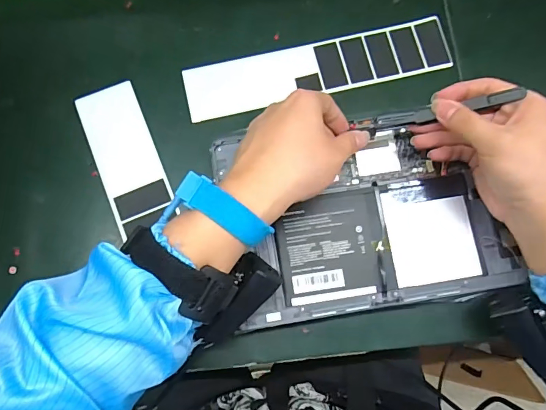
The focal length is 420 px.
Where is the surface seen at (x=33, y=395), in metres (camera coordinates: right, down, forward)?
(-0.132, 0.105, 0.233)

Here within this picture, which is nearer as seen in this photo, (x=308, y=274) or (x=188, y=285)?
(x=188, y=285)

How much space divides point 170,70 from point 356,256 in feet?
0.85

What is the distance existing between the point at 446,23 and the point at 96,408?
1.494 feet

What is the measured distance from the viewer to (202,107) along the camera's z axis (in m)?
0.41

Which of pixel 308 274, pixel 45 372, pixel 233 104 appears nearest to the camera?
pixel 45 372

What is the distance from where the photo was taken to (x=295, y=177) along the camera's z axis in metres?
0.28

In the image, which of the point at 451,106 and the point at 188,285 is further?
the point at 451,106

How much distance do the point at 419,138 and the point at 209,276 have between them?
0.21 metres

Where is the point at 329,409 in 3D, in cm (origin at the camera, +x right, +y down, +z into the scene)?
(6.4, 22.9, 46.8)

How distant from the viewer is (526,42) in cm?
42.6

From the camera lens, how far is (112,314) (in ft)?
0.80

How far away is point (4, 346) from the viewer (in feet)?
0.86

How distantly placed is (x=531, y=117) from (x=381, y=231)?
14.1cm

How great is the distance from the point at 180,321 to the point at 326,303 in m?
0.13

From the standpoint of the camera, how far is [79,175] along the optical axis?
401 mm

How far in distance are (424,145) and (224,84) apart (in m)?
0.20

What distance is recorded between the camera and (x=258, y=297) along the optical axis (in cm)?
32.0

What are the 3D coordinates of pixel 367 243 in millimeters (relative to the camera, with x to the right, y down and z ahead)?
(82, 33, 359)

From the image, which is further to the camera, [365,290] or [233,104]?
[233,104]

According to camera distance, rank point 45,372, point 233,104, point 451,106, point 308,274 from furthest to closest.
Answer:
point 233,104 → point 308,274 → point 451,106 → point 45,372

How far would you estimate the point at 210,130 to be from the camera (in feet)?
1.35

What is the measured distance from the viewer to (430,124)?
1.120 ft
